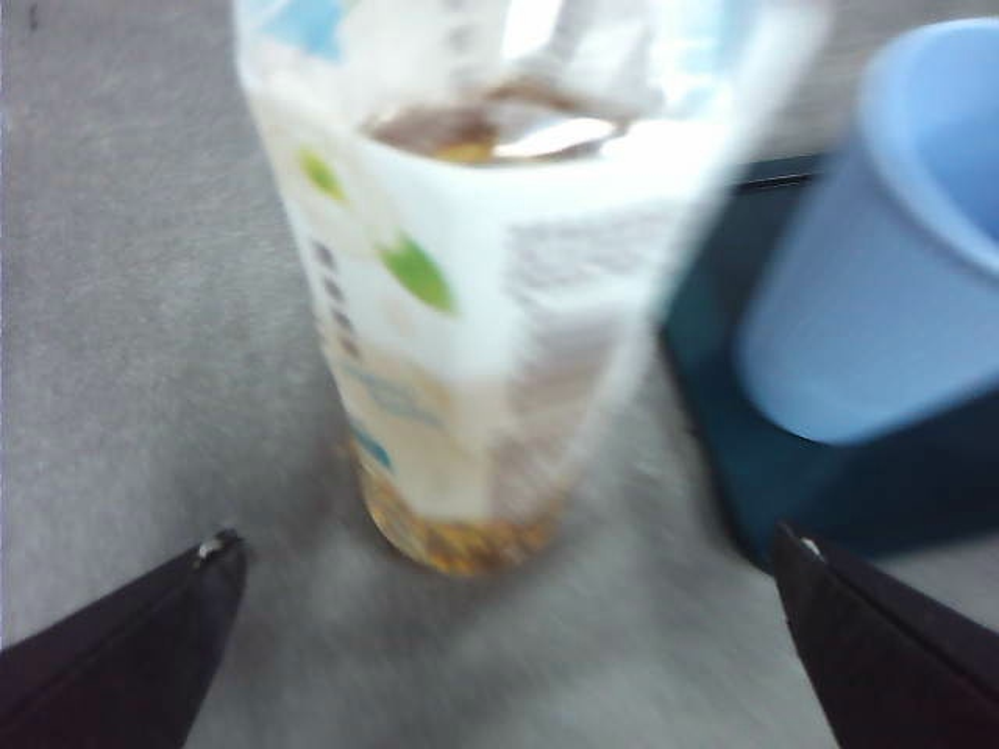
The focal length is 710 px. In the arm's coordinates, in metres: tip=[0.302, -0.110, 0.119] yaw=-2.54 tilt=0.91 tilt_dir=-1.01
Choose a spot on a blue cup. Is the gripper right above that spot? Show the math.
Blue cup: pixel (868, 334)
Where the gripper would land: (495, 661)
Error right in the image ≈ 0.094 m
Error up in the image ≈ 0.066 m
Image right, in the arm's axes = (cos(yaw), sin(yaw)) = (cos(-2.54), sin(-2.54)) = (-0.824, -0.566)
Image up, in the arm's axes = (-sin(yaw), cos(yaw)) = (0.566, -0.824)
Move = error right * image right + error up * image up = 0.094 * (-0.824, -0.566) + 0.066 * (0.566, -0.824) = (-0.040, -0.108) m
Goal = tip + move = (0.302, -0.110) + (-0.040, -0.108) = (0.262, -0.218) m
Distance to move = sqrt((-0.040)^2 + (-0.108)^2) = 0.115 m
Lined up (within 0.02 m)? 0.115 >= 0.02, so no
